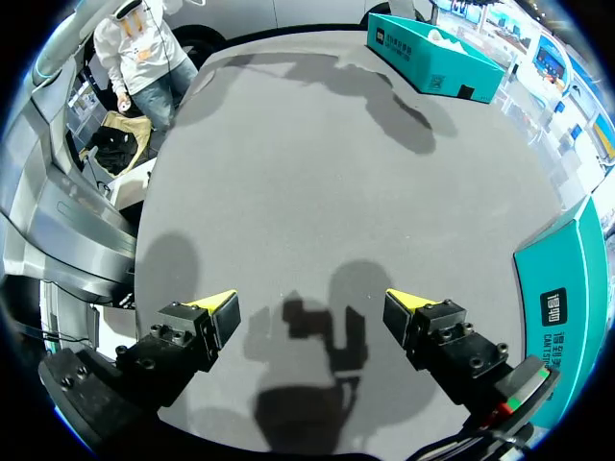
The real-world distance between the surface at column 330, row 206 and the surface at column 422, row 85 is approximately 0.39 meters.
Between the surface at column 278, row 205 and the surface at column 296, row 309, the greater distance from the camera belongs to the surface at column 278, row 205.
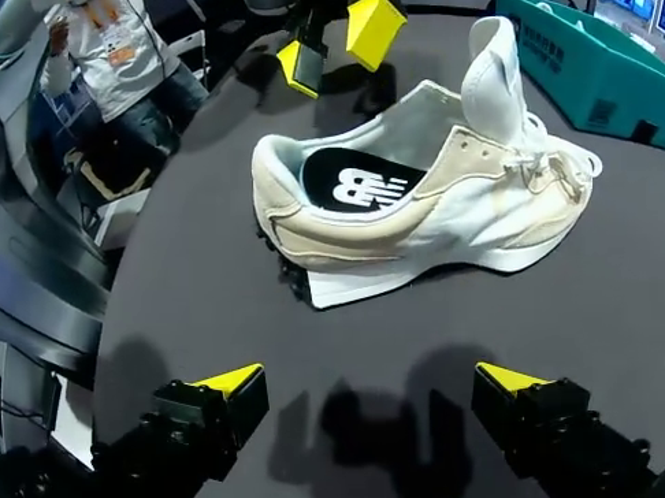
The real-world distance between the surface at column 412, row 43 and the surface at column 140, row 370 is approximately 0.70 meters.
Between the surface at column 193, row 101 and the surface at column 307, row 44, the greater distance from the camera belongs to the surface at column 193, row 101.
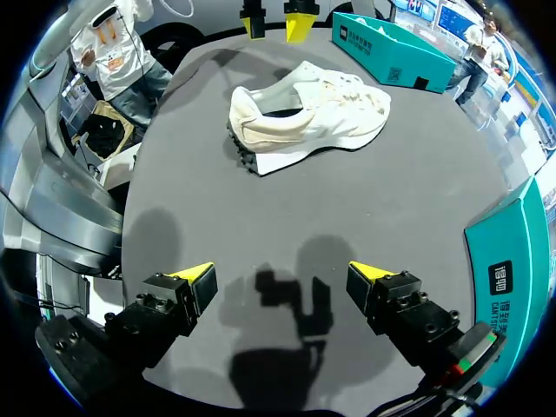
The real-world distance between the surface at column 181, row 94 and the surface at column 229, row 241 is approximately 0.44 meters.
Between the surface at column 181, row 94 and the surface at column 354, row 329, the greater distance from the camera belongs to the surface at column 181, row 94.
